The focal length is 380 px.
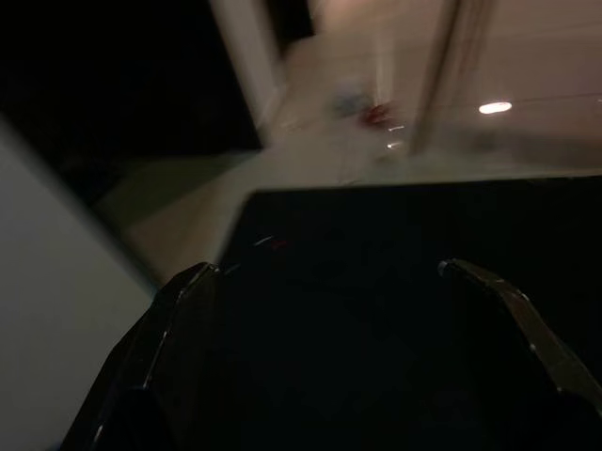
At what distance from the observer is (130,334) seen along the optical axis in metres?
0.08

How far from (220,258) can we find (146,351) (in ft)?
3.77

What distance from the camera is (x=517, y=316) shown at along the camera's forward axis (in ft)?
0.26

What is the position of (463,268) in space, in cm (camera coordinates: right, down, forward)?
(4.0, 1.1, 9.9)

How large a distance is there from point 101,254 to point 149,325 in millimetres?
853

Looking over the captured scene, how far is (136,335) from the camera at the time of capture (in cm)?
7.7

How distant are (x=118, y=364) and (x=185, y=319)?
1.5 centimetres

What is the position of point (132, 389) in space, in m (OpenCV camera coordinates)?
(-0.030, 0.029, 0.066)

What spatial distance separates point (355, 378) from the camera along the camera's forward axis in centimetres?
85.2

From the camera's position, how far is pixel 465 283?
9.4cm

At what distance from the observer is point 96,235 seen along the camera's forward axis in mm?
813

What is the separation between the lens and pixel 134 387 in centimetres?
6.7

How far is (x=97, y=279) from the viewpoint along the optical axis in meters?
0.82

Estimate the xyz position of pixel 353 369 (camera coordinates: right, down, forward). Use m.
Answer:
(0.104, 0.327, 0.864)

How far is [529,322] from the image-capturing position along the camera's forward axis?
7.7 cm
